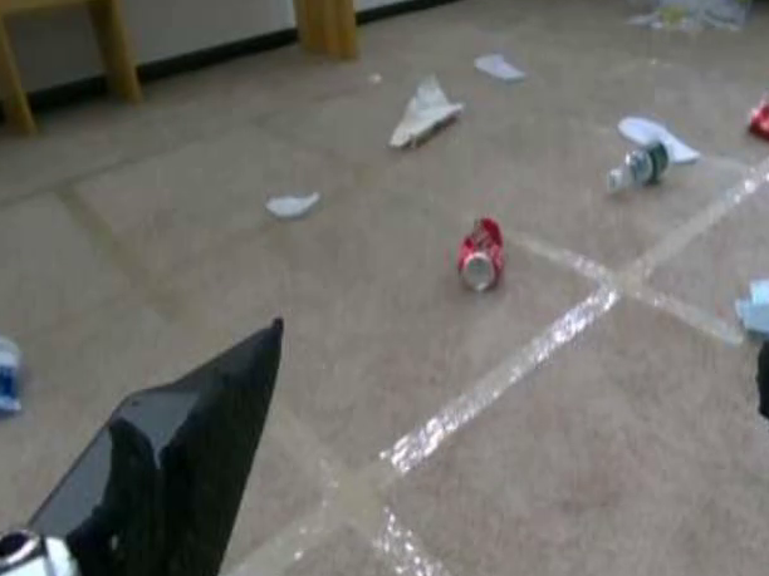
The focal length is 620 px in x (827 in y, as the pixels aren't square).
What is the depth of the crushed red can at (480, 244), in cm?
102.5
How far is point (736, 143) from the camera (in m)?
1.461
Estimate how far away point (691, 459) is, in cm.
72.2
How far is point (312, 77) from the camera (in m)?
2.138
